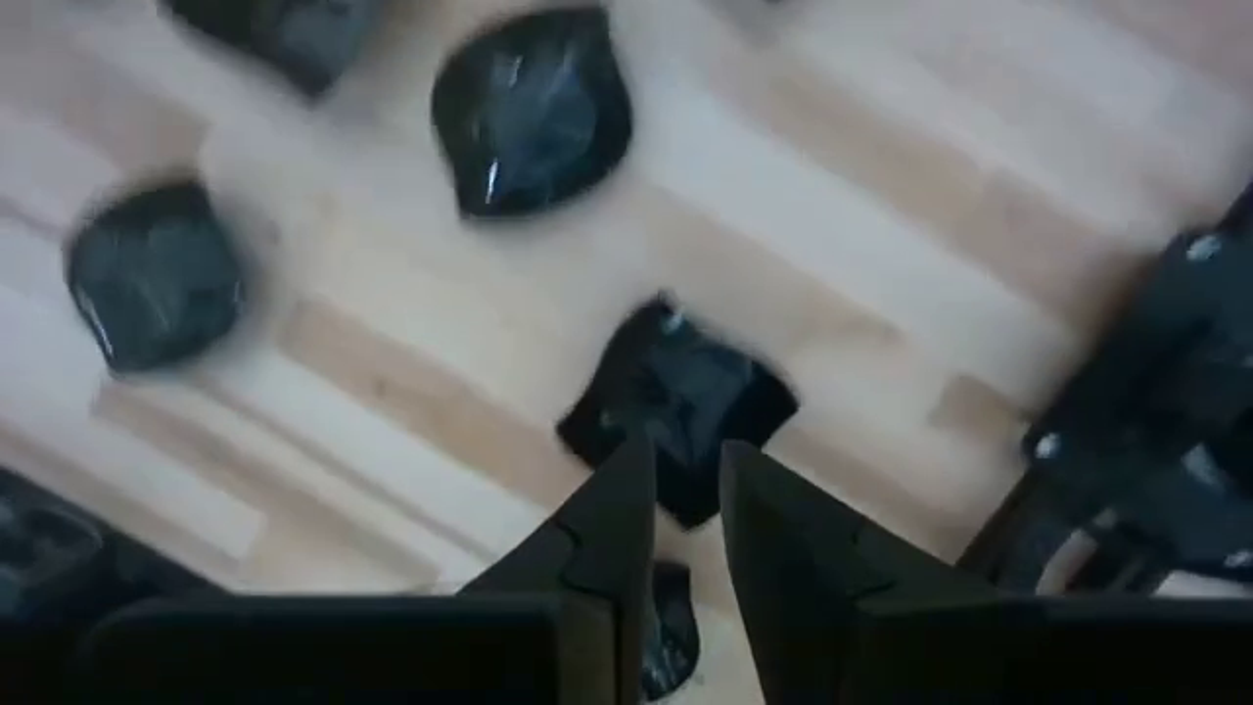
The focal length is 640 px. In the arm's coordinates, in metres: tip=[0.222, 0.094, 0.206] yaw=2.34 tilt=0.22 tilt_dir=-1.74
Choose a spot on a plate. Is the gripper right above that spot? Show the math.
Plate: at (676, 402)
Spot straight below the gripper: (705, 316)
Gap right in the image ≈ -0.012 m
Gap up in the image ≈ -0.038 m
Image right, in the arm's axes = (cos(yaw), sin(yaw)) = (cos(2.34), sin(2.34)) = (-0.696, 0.718)
Image up, in the arm's axes = (-sin(yaw), cos(yaw)) = (-0.718, -0.696)
Move = gap right · image right + gap up · image up = -0.012 · (-0.696, 0.718) + (-0.038) · (-0.718, -0.696) = (0.036, 0.018) m
Goal = tip + move = (0.222, 0.094) + (0.036, 0.018) = (0.258, 0.112) m
Distance to move = √(0.036² + 0.018²) = 0.040 m
Lined up (within 0.02 m)? 0.040 ≥ 0.02, so no
